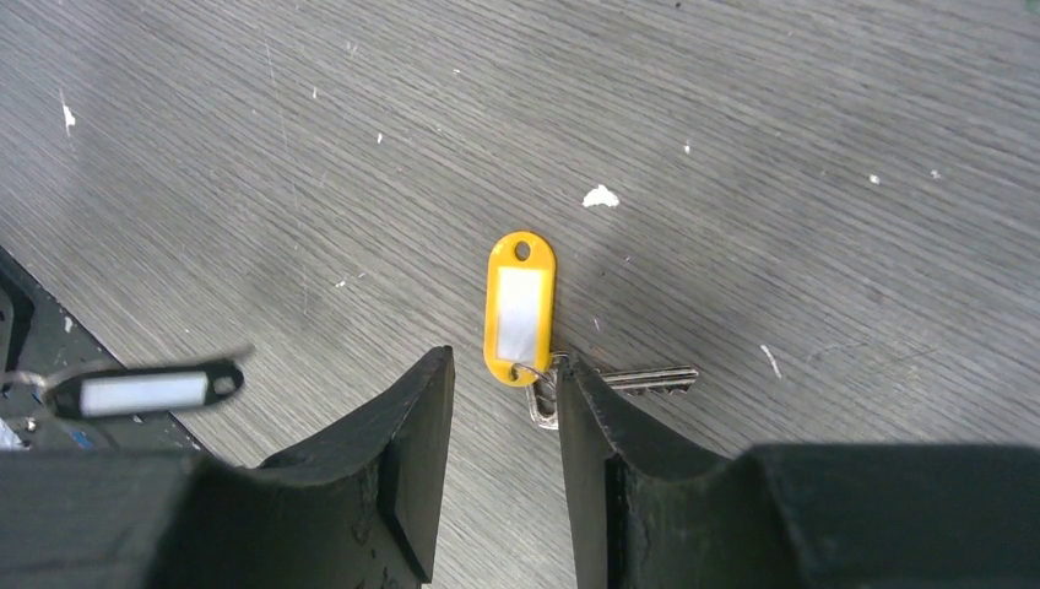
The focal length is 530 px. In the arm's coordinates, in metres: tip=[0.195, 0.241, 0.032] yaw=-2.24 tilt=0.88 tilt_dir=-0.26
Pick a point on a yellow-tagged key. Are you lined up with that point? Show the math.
Yellow-tagged key: at (521, 263)
Going straight down, the gripper lands at: (527, 354)
Offset right in the picture ≈ -0.002 m
Offset up in the picture ≈ 0.028 m
Picture right, in the arm's axes = (cos(yaw), sin(yaw)) = (cos(-2.24), sin(-2.24)) = (-0.620, -0.784)
Picture up, in the arm's axes = (-sin(yaw), cos(yaw)) = (0.784, -0.620)
Move = offset right × picture right + offset up × picture up = -0.002 × (-0.620, -0.784) + 0.028 × (0.784, -0.620) = (0.023, -0.016) m
New position = tip + move = (0.195, 0.241) + (0.023, -0.016) = (0.218, 0.225) m
Distance to move = √(0.023² + (-0.016)²) = 0.028 m
Lined up (within 0.02 m)? 0.028 ≥ 0.02, so no
